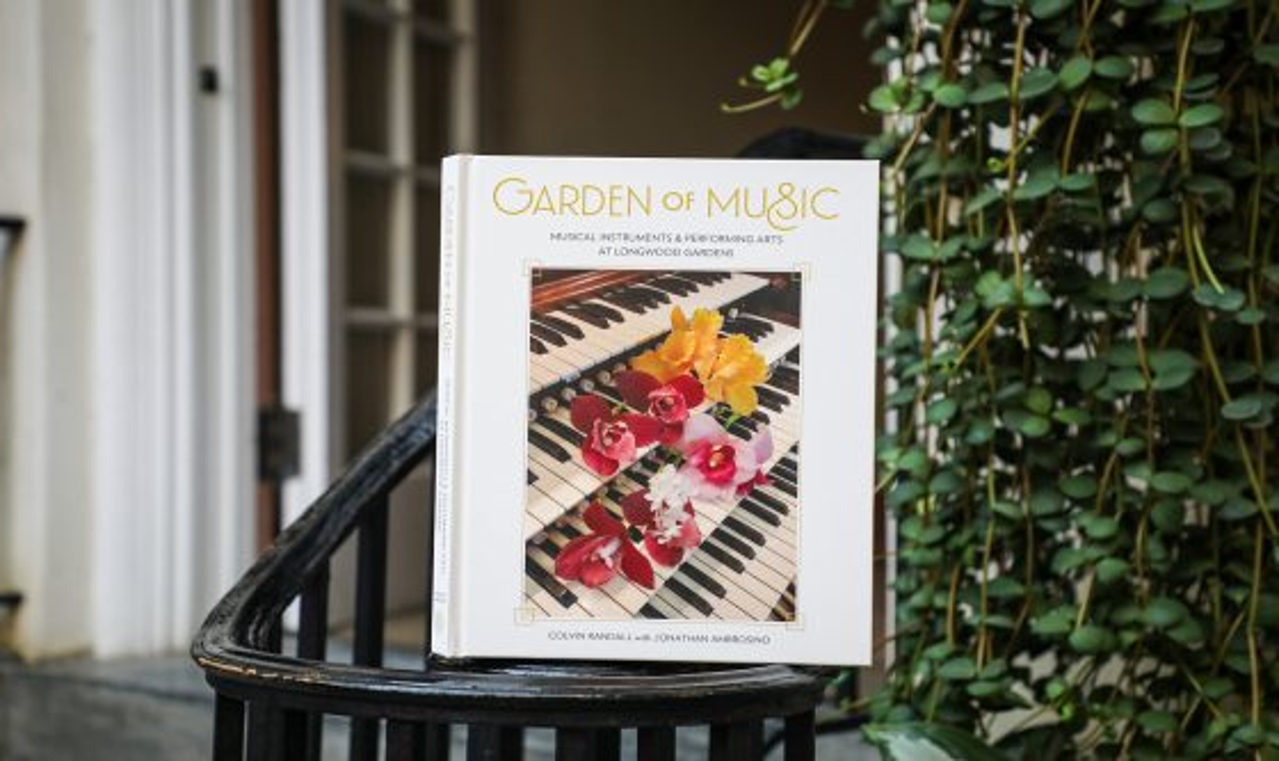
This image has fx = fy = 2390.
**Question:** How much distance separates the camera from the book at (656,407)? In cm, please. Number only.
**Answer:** 135.5

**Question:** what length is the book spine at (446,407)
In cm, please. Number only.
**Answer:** 28.2

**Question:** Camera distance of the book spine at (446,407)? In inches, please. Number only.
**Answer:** 53.6

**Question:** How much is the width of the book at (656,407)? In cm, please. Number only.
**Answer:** 24.2

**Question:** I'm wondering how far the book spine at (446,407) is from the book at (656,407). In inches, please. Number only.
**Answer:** 4.7

